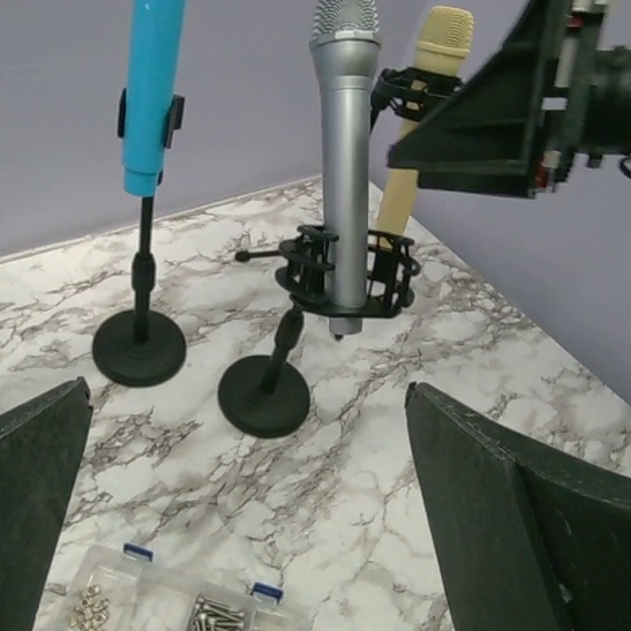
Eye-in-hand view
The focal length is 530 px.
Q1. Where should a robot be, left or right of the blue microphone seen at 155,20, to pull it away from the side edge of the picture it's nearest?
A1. right

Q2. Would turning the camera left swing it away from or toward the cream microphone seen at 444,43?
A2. away from

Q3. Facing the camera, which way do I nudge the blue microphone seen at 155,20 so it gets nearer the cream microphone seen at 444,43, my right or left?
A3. left

